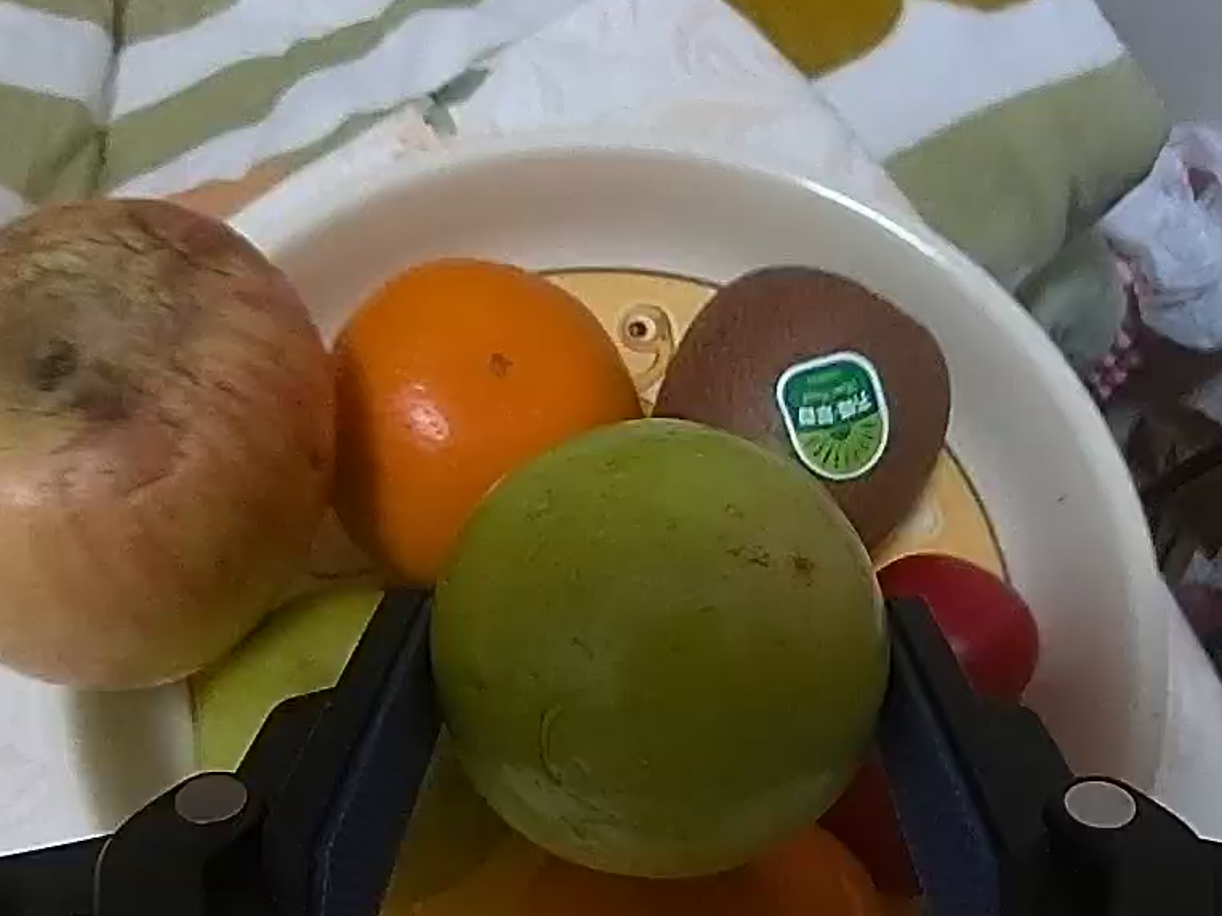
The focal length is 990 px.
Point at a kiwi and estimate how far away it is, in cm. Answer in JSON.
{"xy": [812, 397], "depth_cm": 16.1}
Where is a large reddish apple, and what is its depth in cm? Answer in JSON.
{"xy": [100, 445], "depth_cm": 10.2}
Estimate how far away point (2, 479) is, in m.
0.10
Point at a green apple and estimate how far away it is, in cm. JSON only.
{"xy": [659, 647], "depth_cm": 8.6}
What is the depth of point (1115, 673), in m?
0.16
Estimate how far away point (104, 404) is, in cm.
10.4
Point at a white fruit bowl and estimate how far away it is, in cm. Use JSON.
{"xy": [1085, 436], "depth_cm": 17.7}
